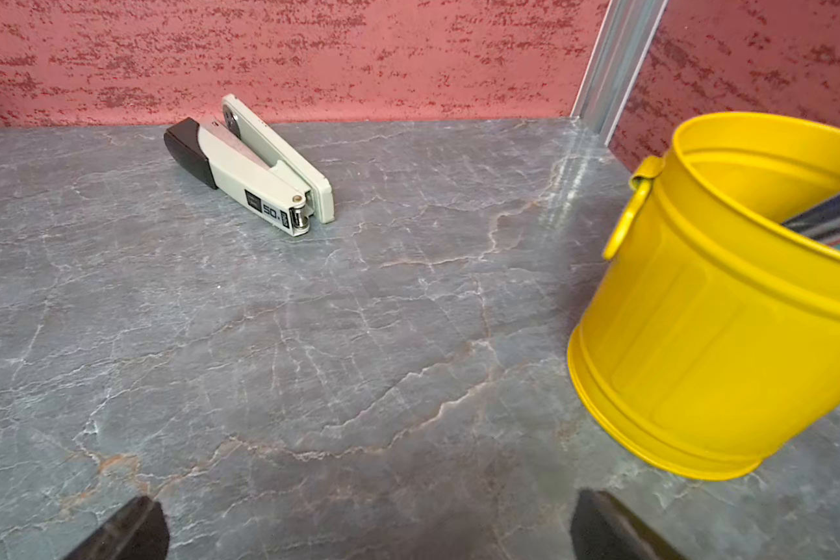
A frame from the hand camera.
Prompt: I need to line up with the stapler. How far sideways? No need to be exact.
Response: Left: 9 centimetres

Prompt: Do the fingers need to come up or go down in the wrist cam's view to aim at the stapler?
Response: Up

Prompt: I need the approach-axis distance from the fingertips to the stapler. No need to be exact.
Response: 24 centimetres

